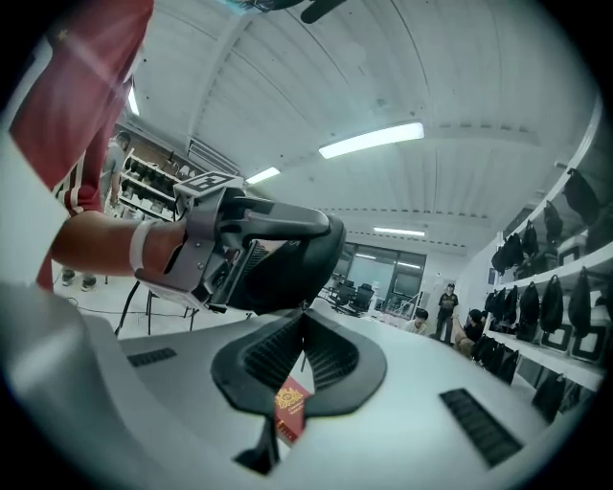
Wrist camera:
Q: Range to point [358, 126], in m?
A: 1.47
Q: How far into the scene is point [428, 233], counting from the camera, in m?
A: 3.15
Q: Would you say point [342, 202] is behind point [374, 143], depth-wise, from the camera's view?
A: Yes.
